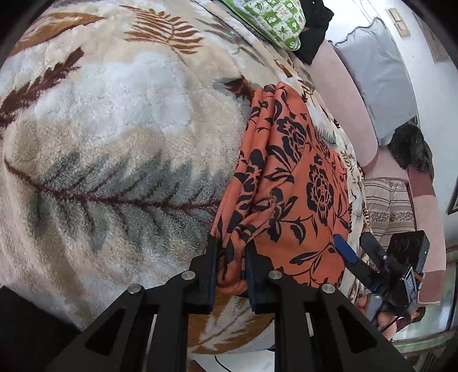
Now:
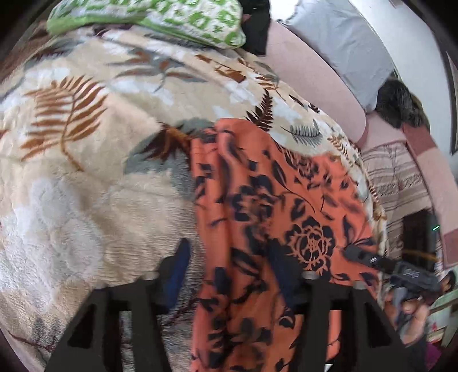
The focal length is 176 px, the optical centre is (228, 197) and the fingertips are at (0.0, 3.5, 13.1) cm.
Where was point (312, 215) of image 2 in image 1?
[325, 171]
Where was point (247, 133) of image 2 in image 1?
[294, 98]
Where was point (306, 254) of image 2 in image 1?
[318, 192]
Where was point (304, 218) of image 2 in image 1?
[321, 167]
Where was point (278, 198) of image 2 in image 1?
[307, 143]
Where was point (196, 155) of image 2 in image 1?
[258, 96]
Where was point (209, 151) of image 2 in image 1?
[267, 96]
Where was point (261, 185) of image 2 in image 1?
[297, 128]
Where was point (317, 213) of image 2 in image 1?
[327, 173]
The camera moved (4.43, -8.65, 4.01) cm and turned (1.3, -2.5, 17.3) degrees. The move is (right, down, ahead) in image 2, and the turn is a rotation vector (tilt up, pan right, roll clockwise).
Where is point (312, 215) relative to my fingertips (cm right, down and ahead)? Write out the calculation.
In image 1: (325, 171)
Lens distortion: too large to triangulate
Depth: about 17.0 cm
Right of the camera: about 8.8 cm
Down from the camera: about 2.0 cm
Offset = (right, down, depth) - fingertips = (8.8, 2.0, 17.0) - (0.0, 3.5, 13.1) = (8.8, -1.5, 3.9) cm
Would closing now pinch that exact spot? no
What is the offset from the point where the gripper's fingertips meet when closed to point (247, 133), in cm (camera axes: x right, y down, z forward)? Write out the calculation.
In image 1: (294, 98)
Lens distortion: too large to triangulate
Depth: about 15.6 cm
Right of the camera: about 1.8 cm
Down from the camera: about -5.9 cm
Offset = (right, down, depth) - fingertips = (1.8, -5.9, 15.6) - (0.0, 3.5, 13.1) = (1.8, -9.4, 2.5) cm
Would closing now pinch that exact spot? no
